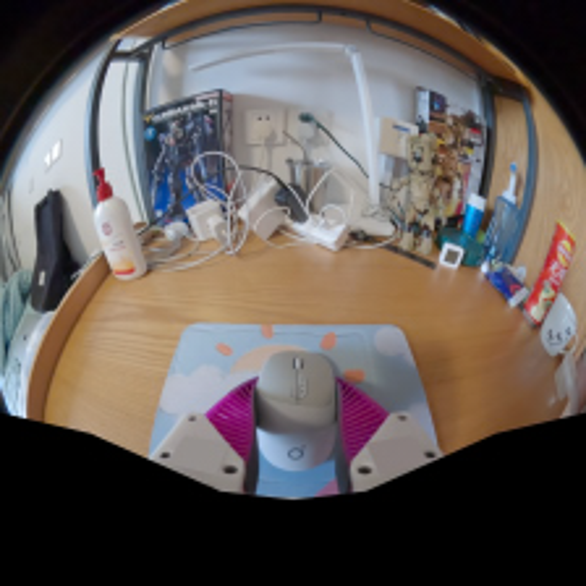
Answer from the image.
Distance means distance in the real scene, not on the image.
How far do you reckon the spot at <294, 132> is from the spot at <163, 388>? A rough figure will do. 51 cm
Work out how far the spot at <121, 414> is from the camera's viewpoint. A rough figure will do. 16 cm
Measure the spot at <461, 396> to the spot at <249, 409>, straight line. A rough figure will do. 22 cm
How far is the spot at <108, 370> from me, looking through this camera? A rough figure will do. 19 cm
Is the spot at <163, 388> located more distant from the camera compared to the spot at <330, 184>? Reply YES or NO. NO
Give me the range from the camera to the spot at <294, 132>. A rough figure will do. 40 cm
